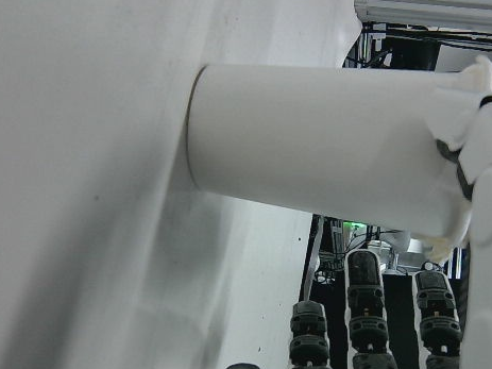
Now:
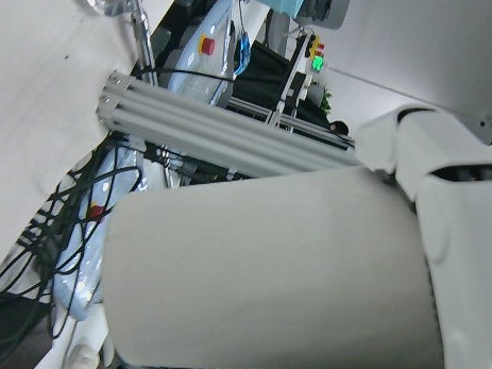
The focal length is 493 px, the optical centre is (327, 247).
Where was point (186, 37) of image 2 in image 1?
out of view
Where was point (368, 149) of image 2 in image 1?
moved
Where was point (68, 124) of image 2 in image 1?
[346, 17]
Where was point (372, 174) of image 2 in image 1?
moved
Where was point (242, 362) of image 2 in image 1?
moved
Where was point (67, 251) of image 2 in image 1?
hidden
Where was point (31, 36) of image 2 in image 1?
out of view
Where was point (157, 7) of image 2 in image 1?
out of view
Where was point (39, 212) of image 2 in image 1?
hidden
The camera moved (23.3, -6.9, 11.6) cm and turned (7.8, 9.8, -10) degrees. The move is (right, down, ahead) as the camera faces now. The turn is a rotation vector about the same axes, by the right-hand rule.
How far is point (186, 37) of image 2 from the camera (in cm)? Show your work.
Same point in image 1: out of view, so can't triangulate
Estimated depth ≈ 76.8 cm
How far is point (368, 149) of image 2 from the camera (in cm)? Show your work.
Same point in image 1: it moved, so can't triangulate
Estimated depth ≈ 13.2 cm
